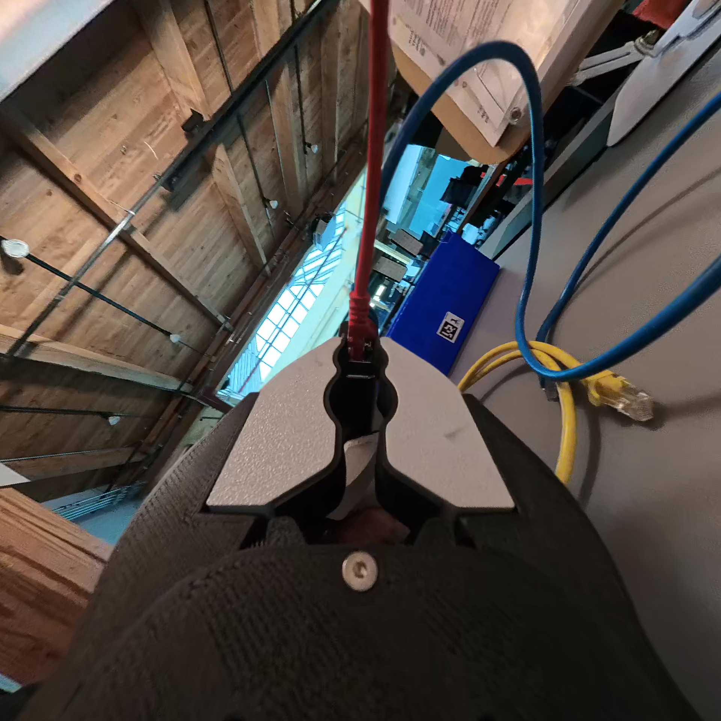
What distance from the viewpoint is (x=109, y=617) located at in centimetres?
4.8

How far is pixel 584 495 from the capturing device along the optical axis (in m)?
0.138

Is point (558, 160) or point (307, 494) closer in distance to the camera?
point (307, 494)

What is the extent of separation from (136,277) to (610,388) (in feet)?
13.540

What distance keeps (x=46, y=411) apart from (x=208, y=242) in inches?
102.07

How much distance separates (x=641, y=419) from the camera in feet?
0.411

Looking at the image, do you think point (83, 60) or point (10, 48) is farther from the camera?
point (83, 60)

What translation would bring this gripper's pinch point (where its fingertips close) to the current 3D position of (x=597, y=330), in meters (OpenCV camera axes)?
(0.149, -0.011, 0.046)

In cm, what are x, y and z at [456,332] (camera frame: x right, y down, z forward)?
(14.2, -4.2, 45.0)

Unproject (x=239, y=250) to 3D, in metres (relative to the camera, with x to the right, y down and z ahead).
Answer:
(-1.920, -1.742, 4.781)

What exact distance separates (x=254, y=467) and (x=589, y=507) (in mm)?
145

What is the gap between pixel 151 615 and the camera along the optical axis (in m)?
0.045

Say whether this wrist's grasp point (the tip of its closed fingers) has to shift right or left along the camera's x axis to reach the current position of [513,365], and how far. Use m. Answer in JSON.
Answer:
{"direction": "right", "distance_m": 0.136}

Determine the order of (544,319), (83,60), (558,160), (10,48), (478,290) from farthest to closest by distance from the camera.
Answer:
(83,60)
(10,48)
(558,160)
(478,290)
(544,319)

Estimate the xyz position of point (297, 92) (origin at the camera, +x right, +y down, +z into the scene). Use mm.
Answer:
(-853, -3651, 4127)

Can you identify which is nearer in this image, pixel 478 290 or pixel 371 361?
pixel 371 361

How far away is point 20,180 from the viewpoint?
200.8 centimetres

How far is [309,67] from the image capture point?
4.087 m

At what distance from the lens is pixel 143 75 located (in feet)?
7.809

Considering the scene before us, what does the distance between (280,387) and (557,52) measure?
0.347m

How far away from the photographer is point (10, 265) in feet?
7.175

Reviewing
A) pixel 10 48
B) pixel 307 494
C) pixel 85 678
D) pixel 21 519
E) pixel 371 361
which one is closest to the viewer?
pixel 85 678

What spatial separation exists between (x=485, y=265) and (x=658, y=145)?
0.778 ft

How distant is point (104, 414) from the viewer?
376.7 centimetres

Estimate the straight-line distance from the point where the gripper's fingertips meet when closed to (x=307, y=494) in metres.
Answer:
0.087

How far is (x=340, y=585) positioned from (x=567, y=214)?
0.428 m

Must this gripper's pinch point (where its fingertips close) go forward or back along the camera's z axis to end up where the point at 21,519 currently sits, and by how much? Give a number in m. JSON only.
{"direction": "forward", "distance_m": 0.534}
